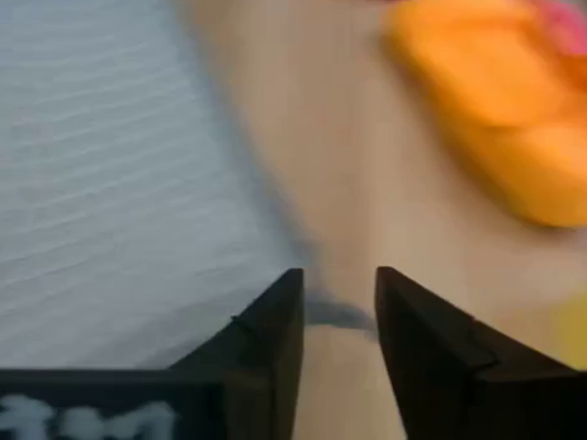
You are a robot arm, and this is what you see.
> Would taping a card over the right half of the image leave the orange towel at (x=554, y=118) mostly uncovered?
No
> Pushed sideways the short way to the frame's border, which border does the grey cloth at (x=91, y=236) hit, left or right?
Left
